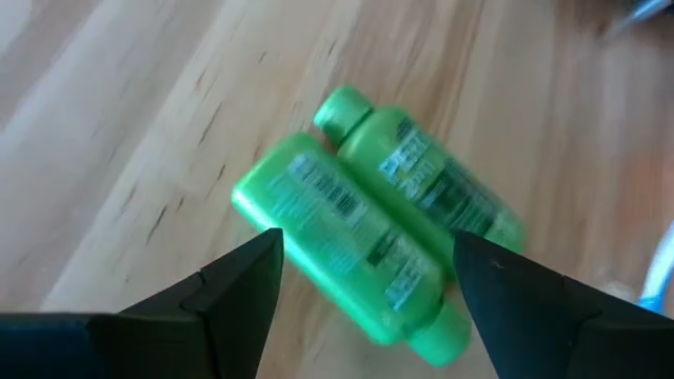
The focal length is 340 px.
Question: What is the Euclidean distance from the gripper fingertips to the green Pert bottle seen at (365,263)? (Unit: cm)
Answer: 1.1

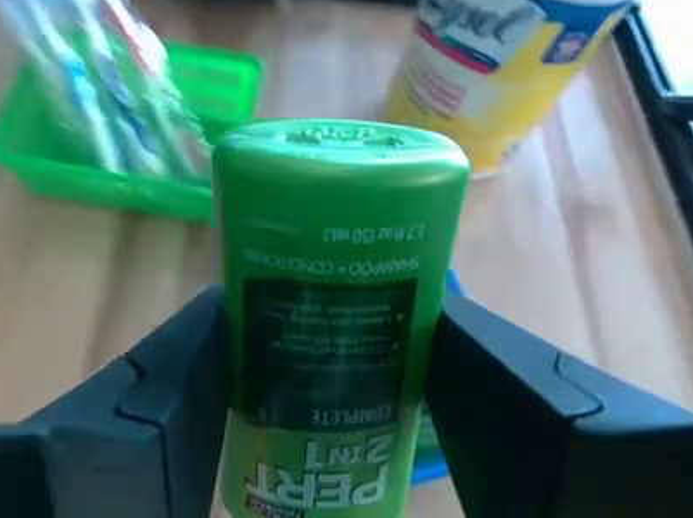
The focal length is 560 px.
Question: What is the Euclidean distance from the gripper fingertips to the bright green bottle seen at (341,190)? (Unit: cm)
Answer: 3.9

